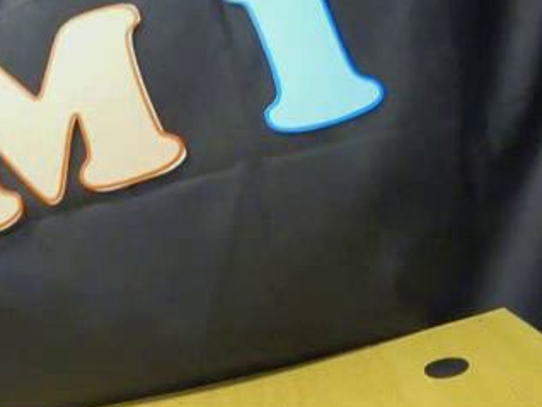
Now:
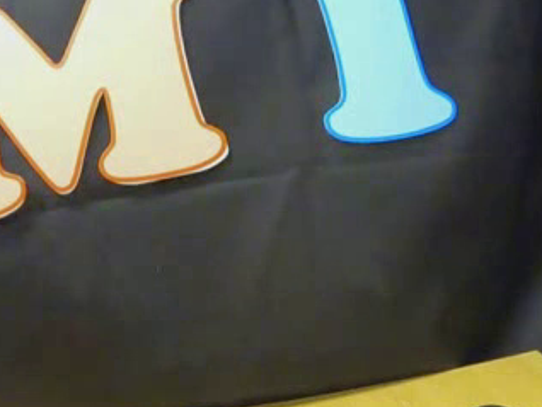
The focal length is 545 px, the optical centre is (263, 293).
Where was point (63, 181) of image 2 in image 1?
[52, 193]
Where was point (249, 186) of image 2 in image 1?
[207, 181]
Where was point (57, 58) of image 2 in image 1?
[35, 91]
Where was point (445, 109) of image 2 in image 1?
[373, 93]
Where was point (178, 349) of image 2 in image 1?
[164, 330]
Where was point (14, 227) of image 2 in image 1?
[16, 236]
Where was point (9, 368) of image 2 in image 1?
[25, 358]
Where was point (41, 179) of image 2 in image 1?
[34, 193]
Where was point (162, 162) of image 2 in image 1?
[131, 169]
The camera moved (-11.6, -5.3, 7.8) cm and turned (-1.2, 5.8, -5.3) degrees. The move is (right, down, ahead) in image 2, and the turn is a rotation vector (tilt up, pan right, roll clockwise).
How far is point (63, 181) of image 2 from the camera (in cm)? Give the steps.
Same point in image 1: (52, 193)
Lens distortion: too large to triangulate
Depth ~ 61.5 cm
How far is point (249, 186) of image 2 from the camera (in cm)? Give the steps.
Same point in image 1: (207, 181)
Lens distortion: too large to triangulate
Depth ~ 63.5 cm
